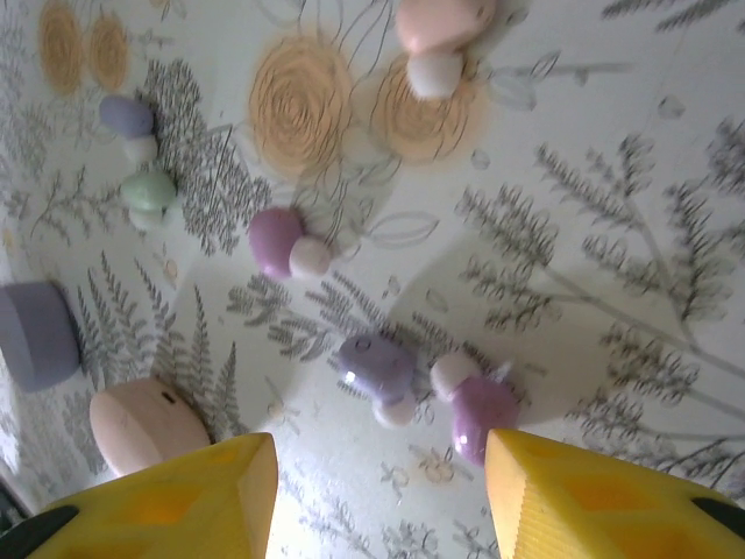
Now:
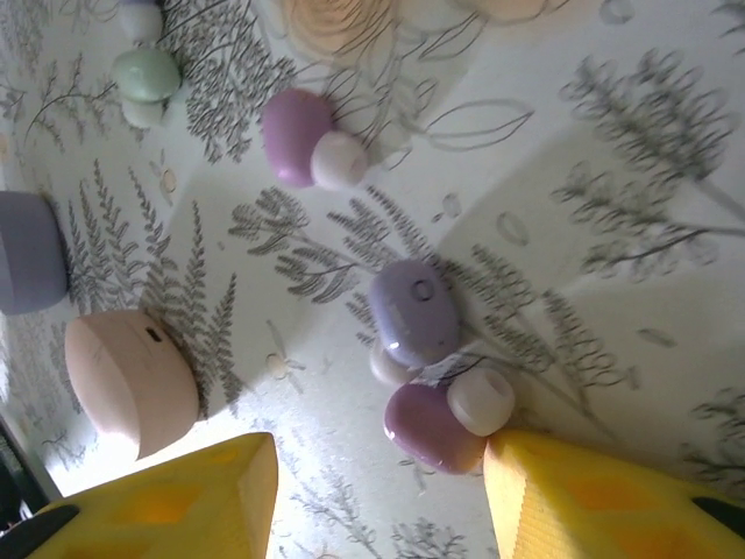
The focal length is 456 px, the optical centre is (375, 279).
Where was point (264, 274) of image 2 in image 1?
[259, 341]
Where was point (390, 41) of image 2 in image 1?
[337, 170]
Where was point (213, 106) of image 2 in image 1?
[205, 212]
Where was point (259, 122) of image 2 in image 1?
[244, 225]
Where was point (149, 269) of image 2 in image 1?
[158, 342]
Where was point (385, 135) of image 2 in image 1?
[341, 236]
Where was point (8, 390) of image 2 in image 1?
[19, 461]
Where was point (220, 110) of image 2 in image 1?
[211, 214]
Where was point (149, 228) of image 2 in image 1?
[156, 308]
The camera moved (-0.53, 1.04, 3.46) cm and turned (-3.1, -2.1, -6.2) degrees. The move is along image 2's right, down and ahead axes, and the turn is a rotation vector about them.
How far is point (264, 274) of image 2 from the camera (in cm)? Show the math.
In image 1: (259, 341)
Lens distortion: small
With the camera's turn undone = (259, 341) rotated by (3.1, 2.1, 6.2) degrees = (273, 304)
Parallax in y = 304 - 274 = 30 px
Pixels from centre = 304 - 279 = 25 px
Depth = (focal length · move down - pixels from centre · move ahead) / parallax = (456 · 1.04 - 25 · 3.46) / 30 = (474.24 - 86.5) / 30 = 387.74 / 30 = 12.9 cm
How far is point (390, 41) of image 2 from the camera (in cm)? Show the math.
In image 1: (337, 170)
Lens distortion: small
With the camera's turn undone = (337, 170) rotated by (3.1, 2.1, 6.2) degrees = (367, 141)
Parallax in y = 141 - 41 = 100 px
Pixels from centre = 141 - 279 = -138 px
Depth = (focal length · move down - pixels from centre · move ahead) / parallax = (456 · 1.04 - (-138) · 3.46) / 100 = (474.24 - (-477.48)) / 100 = 951.72 / 100 = 9.5 cm
